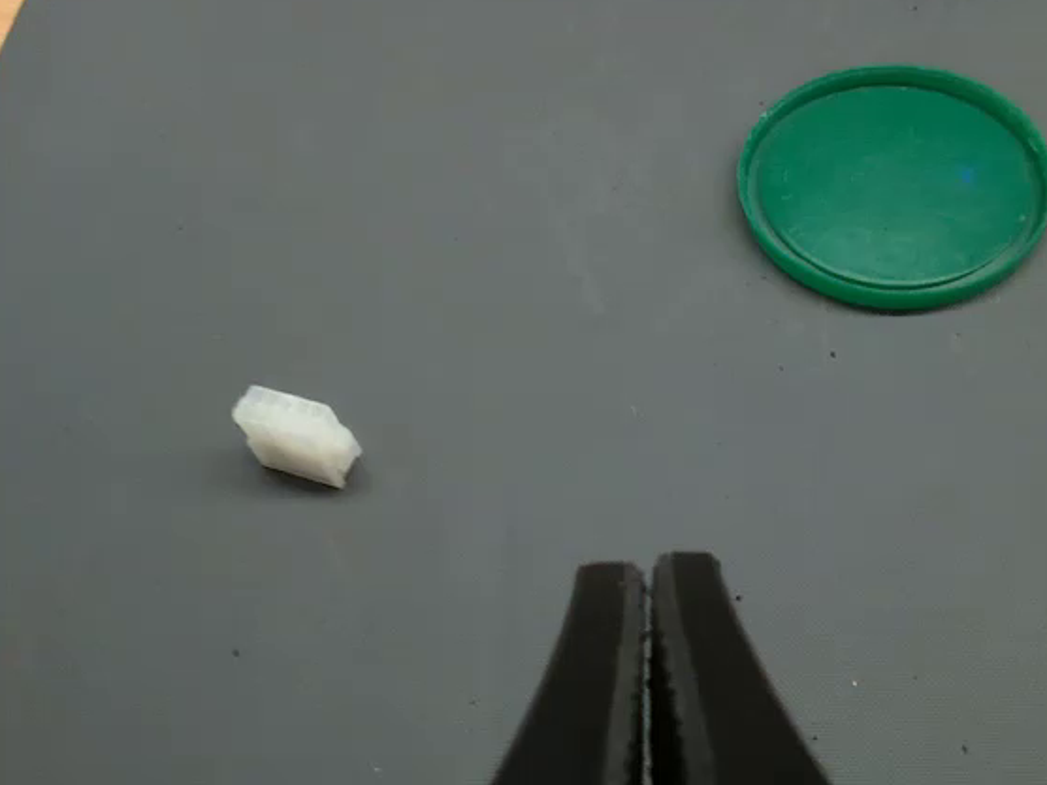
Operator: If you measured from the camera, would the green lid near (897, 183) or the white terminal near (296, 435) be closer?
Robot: the white terminal
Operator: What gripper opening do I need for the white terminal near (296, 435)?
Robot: ~1.9cm
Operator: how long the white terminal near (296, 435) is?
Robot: ~3.3cm
